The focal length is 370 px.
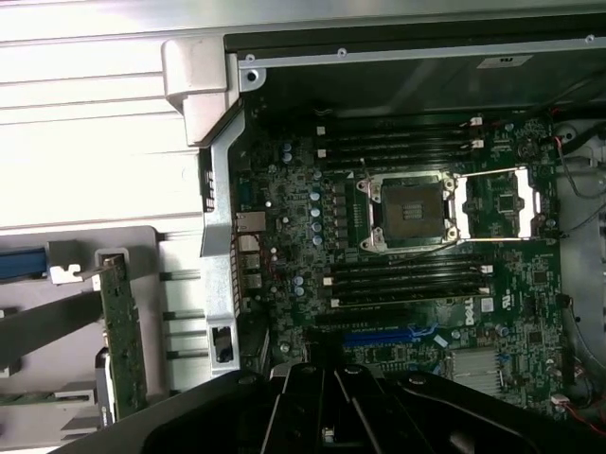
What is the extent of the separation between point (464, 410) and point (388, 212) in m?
0.28

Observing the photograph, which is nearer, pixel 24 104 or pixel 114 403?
pixel 114 403

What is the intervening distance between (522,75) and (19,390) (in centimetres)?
52.5

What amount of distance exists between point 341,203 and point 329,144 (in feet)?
0.18

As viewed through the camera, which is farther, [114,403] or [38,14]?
[38,14]

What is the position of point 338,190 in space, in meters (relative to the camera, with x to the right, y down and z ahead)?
(0.034, -0.038, 0.347)

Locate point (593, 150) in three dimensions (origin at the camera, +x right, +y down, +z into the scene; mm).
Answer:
(295, -82, 374)

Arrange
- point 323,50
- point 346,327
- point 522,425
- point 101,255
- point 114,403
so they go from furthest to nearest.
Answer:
point 346,327 → point 101,255 → point 114,403 → point 323,50 → point 522,425

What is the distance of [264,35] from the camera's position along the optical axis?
199 mm

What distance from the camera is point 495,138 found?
353 mm

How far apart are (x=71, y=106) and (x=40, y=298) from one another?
0.19 meters

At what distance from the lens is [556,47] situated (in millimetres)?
222

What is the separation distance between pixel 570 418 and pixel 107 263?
1.494ft

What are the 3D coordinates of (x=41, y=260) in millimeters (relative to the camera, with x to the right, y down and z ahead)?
(-226, 25, 319)

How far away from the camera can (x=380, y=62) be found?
212 millimetres

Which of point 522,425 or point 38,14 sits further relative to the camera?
point 38,14

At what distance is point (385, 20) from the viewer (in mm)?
363

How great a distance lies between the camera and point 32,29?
36.2cm

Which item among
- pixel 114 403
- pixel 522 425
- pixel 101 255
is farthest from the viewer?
pixel 101 255

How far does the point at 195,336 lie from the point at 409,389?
12.31 inches

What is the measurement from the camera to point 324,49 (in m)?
0.20

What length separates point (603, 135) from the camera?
370 millimetres

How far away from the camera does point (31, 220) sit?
0.37 metres
